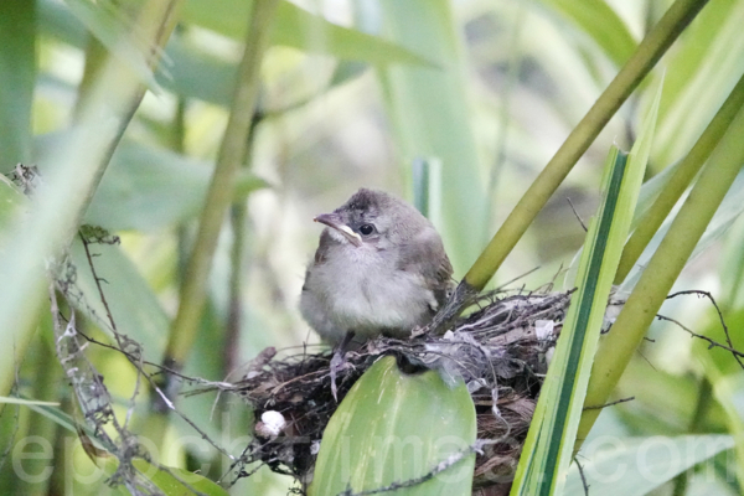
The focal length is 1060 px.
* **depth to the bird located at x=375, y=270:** 33.6 centimetres
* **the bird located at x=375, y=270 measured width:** 5.1 centimetres
